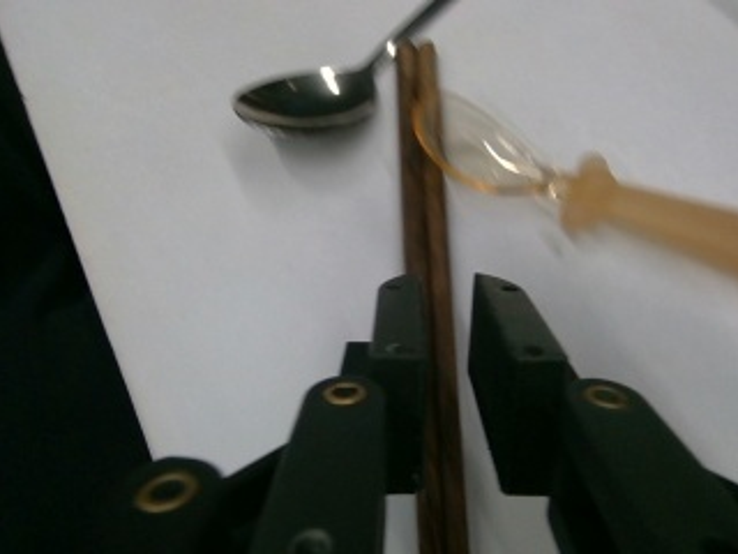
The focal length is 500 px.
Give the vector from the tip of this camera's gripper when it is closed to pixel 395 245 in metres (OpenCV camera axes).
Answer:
(-0.007, -0.016, 0.033)

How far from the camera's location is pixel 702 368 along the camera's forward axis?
4.95 inches

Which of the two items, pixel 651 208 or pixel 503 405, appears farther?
pixel 651 208

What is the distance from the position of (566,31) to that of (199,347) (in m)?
0.16

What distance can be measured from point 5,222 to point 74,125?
11.9cm

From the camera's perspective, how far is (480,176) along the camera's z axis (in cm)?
15.1

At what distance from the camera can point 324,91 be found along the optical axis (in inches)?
5.97

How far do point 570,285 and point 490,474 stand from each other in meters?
0.06

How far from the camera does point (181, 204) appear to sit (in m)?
0.15

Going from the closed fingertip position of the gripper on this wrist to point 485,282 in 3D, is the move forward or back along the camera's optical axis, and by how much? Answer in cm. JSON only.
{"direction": "back", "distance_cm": 1.7}

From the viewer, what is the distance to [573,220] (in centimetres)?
14.0

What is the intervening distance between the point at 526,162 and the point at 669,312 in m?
0.06

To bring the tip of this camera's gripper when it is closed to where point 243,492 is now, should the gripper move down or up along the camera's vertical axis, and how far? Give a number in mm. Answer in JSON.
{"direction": "down", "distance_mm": 20}

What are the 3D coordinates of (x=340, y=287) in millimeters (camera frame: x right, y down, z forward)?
(-8, 3, 141)

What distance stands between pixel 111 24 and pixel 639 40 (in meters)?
0.19

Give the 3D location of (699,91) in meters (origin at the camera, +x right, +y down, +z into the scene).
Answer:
(0.111, -0.062, 0.161)

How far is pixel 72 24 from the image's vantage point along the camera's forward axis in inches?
7.63

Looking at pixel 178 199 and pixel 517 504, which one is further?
pixel 178 199

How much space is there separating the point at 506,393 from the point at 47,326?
8.40 inches

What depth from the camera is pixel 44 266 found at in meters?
0.25

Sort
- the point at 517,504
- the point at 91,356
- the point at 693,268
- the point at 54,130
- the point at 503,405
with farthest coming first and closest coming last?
the point at 91,356 > the point at 54,130 > the point at 693,268 > the point at 517,504 > the point at 503,405

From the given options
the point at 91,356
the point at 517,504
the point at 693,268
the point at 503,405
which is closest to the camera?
the point at 503,405

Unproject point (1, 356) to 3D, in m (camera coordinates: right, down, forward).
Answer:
(-0.151, 0.033, 0.213)

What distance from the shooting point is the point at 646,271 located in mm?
138

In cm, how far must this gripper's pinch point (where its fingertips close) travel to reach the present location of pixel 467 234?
4.1

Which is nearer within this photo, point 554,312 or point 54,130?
point 554,312

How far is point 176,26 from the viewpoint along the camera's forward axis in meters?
0.19
